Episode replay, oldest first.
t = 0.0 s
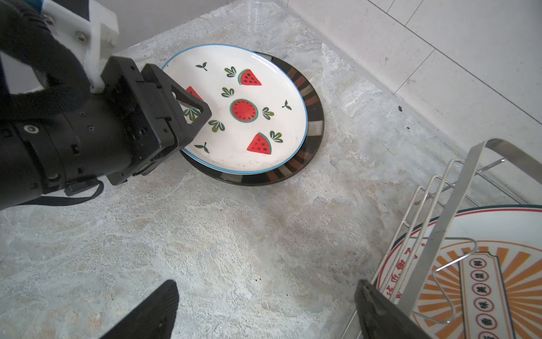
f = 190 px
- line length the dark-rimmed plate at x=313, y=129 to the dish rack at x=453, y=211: 18 cm
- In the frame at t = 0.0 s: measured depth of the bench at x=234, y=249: 23 cm
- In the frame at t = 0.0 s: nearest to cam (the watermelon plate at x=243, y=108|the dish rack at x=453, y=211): the dish rack
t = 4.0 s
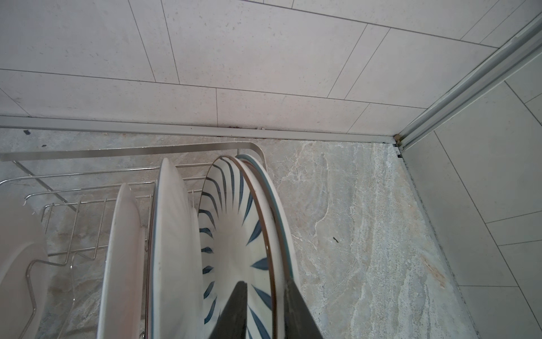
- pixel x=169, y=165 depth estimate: 13 cm
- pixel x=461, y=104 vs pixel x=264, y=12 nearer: pixel x=264, y=12
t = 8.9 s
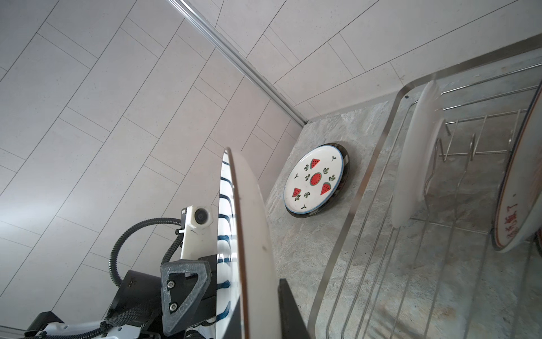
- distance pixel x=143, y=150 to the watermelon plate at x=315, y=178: 56 cm
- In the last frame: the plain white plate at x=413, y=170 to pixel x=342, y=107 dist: 52 cm
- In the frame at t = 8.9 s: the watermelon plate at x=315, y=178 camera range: 53 cm
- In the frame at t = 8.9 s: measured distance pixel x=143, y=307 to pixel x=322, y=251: 34 cm
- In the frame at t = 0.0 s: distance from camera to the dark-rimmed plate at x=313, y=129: 28 cm
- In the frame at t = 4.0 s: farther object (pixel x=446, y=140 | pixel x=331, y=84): pixel x=446, y=140
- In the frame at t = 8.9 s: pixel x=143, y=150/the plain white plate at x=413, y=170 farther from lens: pixel x=143, y=150
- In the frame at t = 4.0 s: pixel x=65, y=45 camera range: 26 cm
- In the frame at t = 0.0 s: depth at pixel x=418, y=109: 37 cm
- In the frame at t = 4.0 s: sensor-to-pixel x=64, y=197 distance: 29 cm
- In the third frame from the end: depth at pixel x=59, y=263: 21 cm
